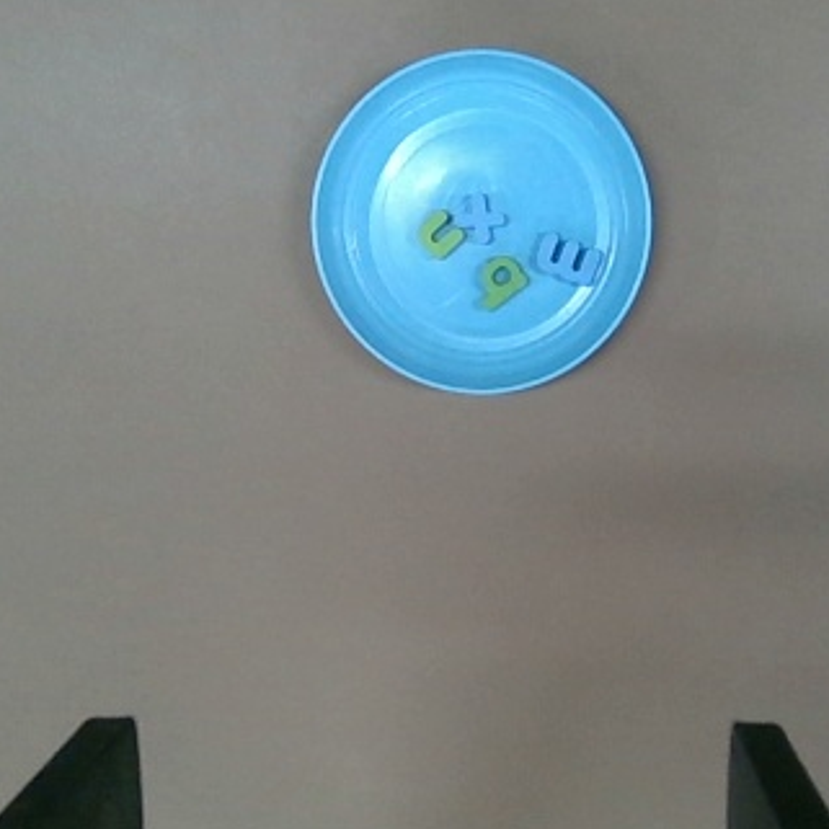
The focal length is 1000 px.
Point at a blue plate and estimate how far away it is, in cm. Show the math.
Position in the image: (479, 215)
Opposite edges: (481, 50), (481, 393)
Apparent size = 393 - 50 = 343 px
Actual size ~ 20.1 cm
Distance = focal length * actual size / apparent size = 1000 * 20.1 / 343 = 58.6 cm
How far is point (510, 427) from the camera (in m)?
0.634
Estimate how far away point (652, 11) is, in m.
0.587
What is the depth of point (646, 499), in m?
0.643
